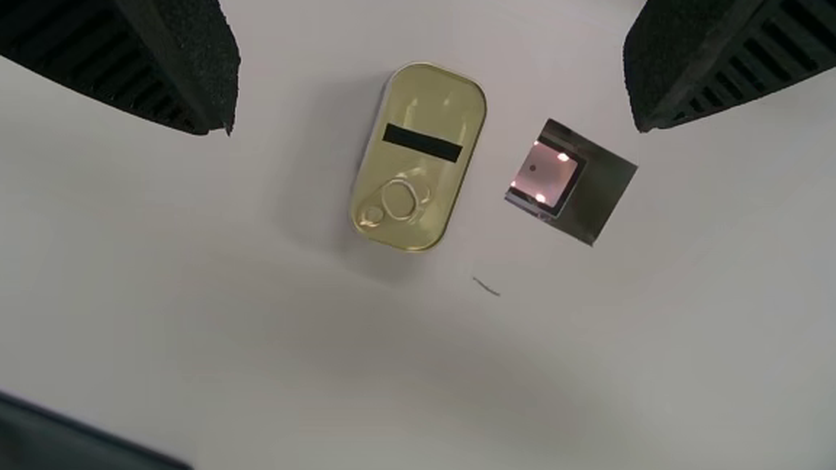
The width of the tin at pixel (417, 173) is 6 cm.
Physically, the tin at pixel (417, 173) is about 10 cm in length.
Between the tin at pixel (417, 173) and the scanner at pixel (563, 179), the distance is 11 cm.
